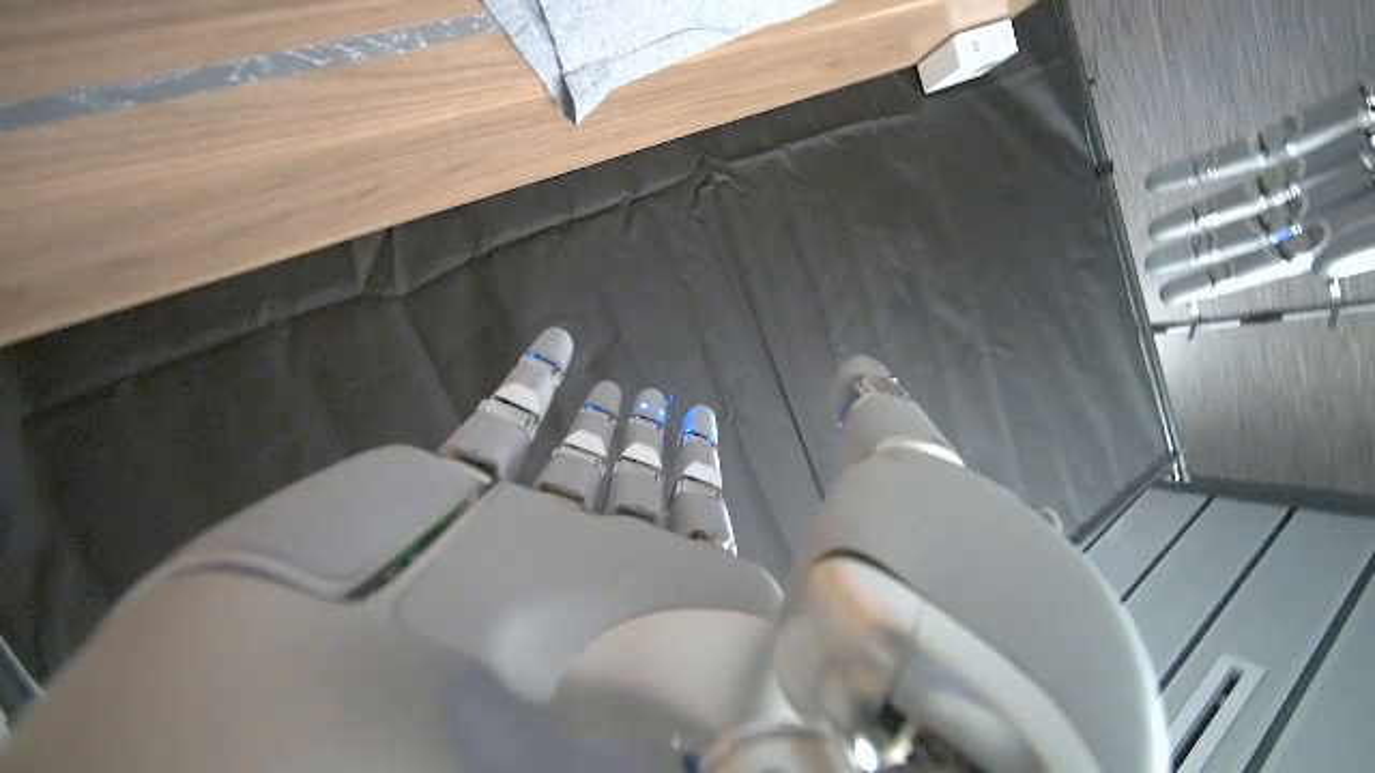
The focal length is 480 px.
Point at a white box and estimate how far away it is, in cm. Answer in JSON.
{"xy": [967, 52], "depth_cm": 74.8}
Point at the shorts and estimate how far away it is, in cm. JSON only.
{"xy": [626, 39], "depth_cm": 34.8}
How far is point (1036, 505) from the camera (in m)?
0.847
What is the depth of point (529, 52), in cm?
32.5
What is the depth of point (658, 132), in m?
0.567
